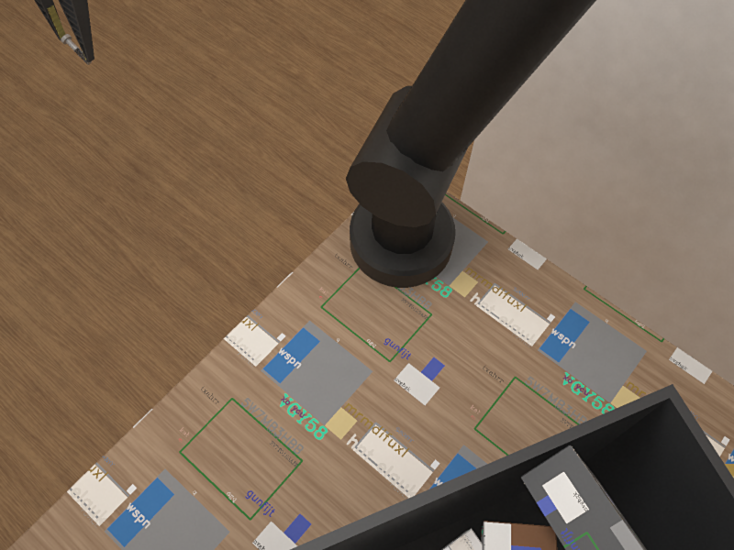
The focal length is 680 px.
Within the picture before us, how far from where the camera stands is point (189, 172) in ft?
6.238

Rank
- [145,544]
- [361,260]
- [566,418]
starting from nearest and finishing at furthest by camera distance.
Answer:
[145,544], [566,418], [361,260]

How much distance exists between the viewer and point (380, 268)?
708 mm

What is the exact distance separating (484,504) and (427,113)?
0.332 metres

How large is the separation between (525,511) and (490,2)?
442 millimetres

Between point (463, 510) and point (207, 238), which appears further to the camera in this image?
point (207, 238)

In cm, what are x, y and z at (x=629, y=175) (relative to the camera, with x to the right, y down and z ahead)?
(33.1, -12.5, 85.8)

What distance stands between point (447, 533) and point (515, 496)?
0.073 m

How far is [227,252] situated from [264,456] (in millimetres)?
1189

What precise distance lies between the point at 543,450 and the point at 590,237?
624 millimetres

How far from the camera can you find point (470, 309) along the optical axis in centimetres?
72.4

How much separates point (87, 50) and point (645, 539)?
0.688 m

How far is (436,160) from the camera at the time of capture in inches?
22.11

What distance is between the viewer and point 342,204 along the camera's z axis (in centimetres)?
185.9

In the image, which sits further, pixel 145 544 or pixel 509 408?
pixel 509 408

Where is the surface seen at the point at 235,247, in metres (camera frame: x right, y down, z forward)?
(-0.346, -0.071, 1.791)

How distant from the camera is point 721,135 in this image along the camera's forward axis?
2.390 ft

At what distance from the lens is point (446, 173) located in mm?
591

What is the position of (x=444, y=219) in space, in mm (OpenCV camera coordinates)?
(84, -60, 734)

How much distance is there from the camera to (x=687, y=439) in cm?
44.9

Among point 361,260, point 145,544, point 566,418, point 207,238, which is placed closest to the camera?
point 145,544

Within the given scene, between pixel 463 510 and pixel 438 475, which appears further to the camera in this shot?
pixel 438 475

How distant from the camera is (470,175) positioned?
109.0 centimetres
